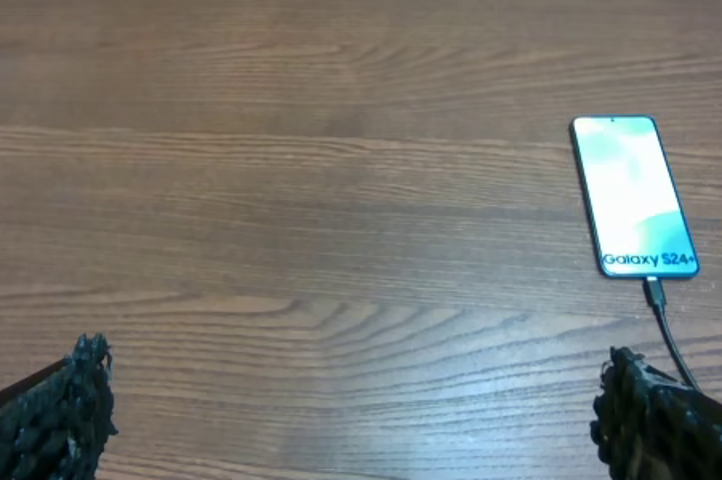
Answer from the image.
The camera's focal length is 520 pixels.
Centering the tool tip on the phone calls for a sideways translation of 229 millimeters to the right.
The approach-axis offset between the TCP and the phone is 312 millimeters.
